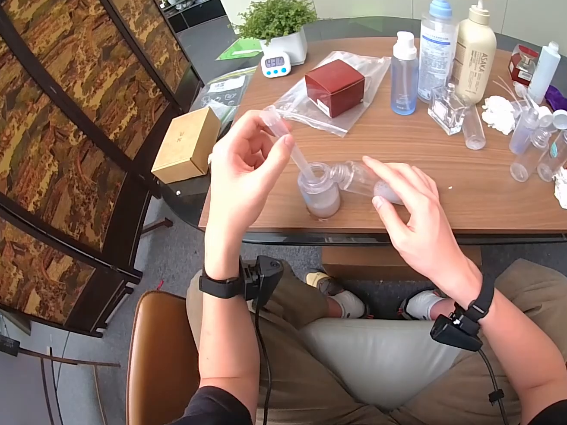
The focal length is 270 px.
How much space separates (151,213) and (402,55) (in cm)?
145.0

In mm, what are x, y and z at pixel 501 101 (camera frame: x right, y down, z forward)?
(412, -230, 351)

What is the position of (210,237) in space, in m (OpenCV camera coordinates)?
(-0.084, 0.028, 0.293)

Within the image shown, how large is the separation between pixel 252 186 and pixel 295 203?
15.2cm

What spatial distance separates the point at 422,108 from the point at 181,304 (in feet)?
1.997

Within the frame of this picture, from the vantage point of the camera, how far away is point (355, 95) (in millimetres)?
442

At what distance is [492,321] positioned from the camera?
226mm

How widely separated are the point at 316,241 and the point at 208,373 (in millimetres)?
310

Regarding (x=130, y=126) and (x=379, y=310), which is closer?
(x=379, y=310)

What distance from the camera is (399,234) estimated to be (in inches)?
11.17

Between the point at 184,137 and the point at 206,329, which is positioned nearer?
the point at 206,329

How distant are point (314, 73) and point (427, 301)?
0.668m

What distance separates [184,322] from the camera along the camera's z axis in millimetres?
467

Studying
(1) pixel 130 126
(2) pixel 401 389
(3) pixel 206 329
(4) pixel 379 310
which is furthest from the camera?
(1) pixel 130 126

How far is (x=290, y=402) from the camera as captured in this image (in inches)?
15.76

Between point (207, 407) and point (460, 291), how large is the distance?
1.103ft

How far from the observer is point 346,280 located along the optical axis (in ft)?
3.103

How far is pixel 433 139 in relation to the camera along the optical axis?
390 mm

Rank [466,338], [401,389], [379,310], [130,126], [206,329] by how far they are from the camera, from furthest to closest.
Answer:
[130,126] → [379,310] → [401,389] → [206,329] → [466,338]

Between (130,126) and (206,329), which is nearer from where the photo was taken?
(206,329)

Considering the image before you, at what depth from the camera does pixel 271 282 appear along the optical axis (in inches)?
12.52

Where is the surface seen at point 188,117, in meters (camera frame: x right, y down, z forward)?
(-0.222, -0.218, 0.555)

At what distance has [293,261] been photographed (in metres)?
1.060
